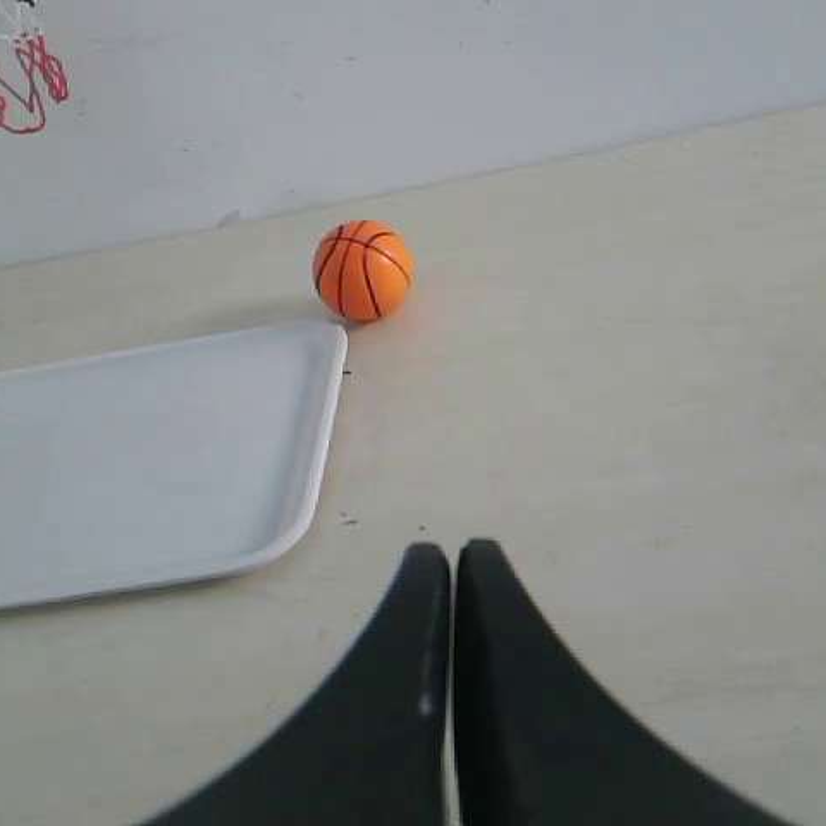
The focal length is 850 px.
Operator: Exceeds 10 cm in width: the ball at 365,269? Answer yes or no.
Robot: No
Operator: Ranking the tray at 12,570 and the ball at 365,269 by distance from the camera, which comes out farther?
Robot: The ball
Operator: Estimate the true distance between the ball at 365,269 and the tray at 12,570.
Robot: 239 mm
